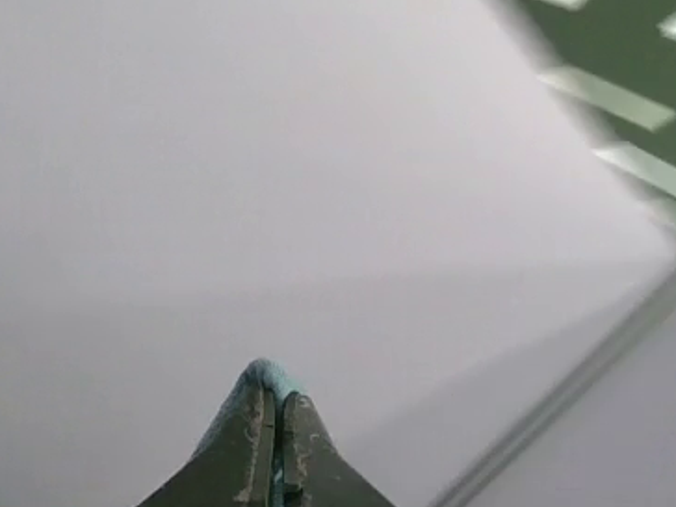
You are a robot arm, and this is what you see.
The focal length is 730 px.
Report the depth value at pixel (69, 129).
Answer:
approx. 25.5 inches
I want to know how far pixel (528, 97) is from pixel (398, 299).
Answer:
approx. 10.8 inches
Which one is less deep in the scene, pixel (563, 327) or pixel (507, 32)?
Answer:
pixel (507, 32)
